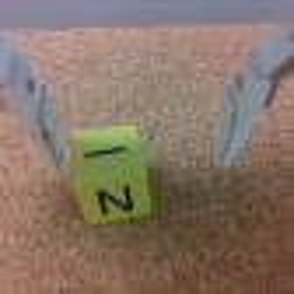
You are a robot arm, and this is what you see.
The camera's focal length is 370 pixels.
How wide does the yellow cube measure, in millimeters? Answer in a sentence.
Measured across, the yellow cube comes to 32 mm.

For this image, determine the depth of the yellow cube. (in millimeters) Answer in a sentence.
The range from the camera to the yellow cube is 171 mm.

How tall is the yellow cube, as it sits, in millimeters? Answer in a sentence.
In this pose, the height of the yellow cube is 37 mm.

